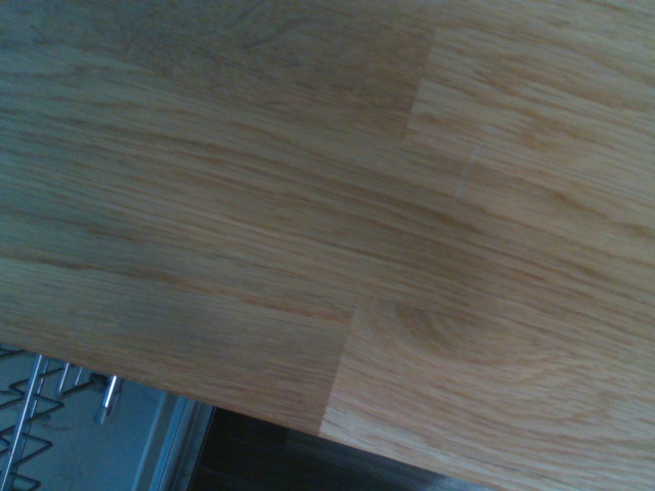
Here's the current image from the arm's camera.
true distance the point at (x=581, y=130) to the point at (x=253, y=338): 13.0 cm
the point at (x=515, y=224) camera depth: 20.9 cm
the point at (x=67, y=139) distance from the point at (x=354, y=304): 11.1 cm
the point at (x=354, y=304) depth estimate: 20.7 cm
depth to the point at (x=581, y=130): 21.0 cm
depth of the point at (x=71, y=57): 21.2 cm
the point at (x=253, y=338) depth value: 20.7 cm
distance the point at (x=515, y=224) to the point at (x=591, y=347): 4.7 cm
